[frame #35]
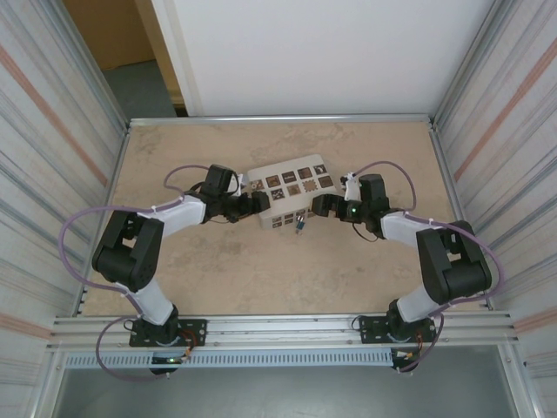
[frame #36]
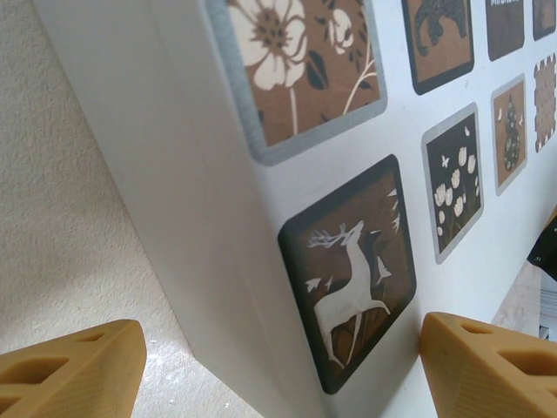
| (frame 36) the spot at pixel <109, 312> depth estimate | 11.8cm |
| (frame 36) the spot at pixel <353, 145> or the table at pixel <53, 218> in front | The spot at pixel <353, 145> |
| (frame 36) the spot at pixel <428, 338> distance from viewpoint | 8.8cm |
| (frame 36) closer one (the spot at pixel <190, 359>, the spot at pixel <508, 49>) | The spot at pixel <508, 49> |
